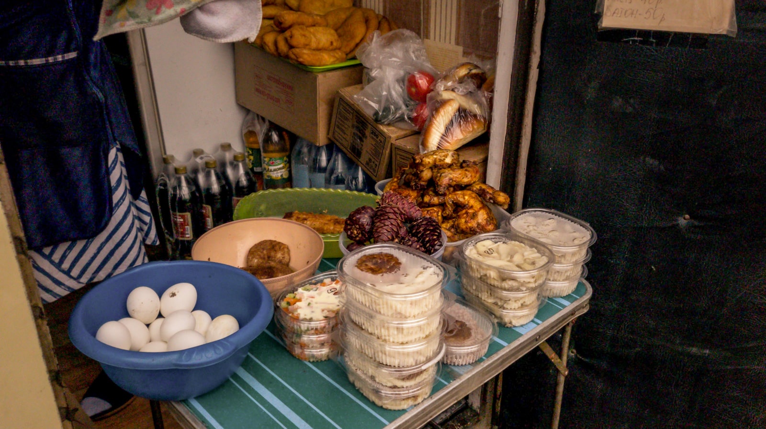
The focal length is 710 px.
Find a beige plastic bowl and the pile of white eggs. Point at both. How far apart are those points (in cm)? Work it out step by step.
Beige plastic bowl: at (251, 234), depth: about 141.6 cm
Pile of white eggs: at (164, 325), depth: about 111.4 cm
Offset in the image plane: about 15.8 cm
Depth offset = 141.6 - 111.4 = 30.2 cm
Straight-line distance = sqrt(offset in the image plane^2 + depth offset^2) = sqrt(15.8^2 + 30.2^2) = 34.1 cm
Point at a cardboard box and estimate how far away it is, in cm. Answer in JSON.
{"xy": [289, 91], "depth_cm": 191.1}
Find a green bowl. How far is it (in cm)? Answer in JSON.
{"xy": [304, 204], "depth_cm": 166.0}
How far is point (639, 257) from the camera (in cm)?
140.0
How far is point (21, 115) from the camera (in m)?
1.395
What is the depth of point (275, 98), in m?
1.971
